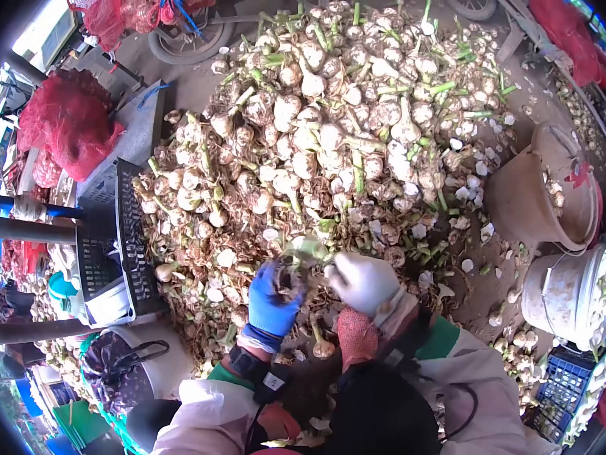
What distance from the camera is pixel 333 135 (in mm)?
399

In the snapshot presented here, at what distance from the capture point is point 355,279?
1.061ft

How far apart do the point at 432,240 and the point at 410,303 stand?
295mm

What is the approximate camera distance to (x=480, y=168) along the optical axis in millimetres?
521

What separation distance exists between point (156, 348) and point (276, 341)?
1.219 feet

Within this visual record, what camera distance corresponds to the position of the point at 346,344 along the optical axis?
494 millimetres

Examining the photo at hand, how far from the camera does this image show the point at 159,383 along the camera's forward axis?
38.2 centimetres

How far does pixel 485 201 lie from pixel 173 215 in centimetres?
82.4

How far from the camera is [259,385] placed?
0.27 m

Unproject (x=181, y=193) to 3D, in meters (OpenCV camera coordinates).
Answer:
(-0.280, -0.079, 0.483)

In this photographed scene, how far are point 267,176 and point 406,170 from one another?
307 mm

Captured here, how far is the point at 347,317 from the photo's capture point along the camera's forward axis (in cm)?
50.8

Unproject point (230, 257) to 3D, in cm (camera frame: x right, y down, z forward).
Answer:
(-16.8, 6.8, 51.8)

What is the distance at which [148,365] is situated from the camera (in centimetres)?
37.0

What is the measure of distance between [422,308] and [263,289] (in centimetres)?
23.3

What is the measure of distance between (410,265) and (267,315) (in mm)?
391

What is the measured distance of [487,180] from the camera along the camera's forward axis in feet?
1.68

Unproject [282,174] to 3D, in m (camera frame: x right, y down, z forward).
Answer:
(-0.044, -0.114, 0.490)
